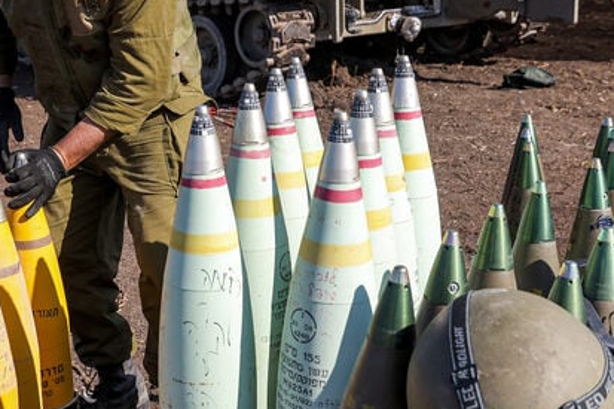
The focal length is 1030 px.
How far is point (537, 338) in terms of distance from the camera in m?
1.57

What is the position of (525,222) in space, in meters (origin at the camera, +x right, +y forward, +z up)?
(0.47, 2.24, -0.04)

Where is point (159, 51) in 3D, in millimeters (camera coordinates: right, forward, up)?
(-434, 3010, 452)

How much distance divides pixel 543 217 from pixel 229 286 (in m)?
0.68

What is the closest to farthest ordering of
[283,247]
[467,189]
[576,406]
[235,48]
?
[576,406] < [283,247] < [467,189] < [235,48]

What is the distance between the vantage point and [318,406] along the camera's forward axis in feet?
6.61

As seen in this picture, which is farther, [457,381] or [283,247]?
[283,247]

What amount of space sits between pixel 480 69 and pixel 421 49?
0.83 metres

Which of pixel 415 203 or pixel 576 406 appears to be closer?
pixel 576 406

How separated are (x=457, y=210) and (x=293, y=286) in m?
3.77

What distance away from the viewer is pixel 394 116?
254cm

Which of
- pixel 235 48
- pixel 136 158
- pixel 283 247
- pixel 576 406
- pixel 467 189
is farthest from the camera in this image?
pixel 235 48

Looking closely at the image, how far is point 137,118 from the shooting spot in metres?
3.01

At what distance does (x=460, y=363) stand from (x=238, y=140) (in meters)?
0.83

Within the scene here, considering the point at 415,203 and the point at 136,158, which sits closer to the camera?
the point at 415,203

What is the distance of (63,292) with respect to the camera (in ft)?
9.80

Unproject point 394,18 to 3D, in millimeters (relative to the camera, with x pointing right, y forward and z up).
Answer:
(766, 9024, 1631)

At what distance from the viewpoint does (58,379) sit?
2.99 m

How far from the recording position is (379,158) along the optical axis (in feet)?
7.15

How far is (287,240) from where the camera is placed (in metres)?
2.31

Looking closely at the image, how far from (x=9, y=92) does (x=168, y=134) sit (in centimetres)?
73

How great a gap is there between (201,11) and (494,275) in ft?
23.2

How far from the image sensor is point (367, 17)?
8.91 m
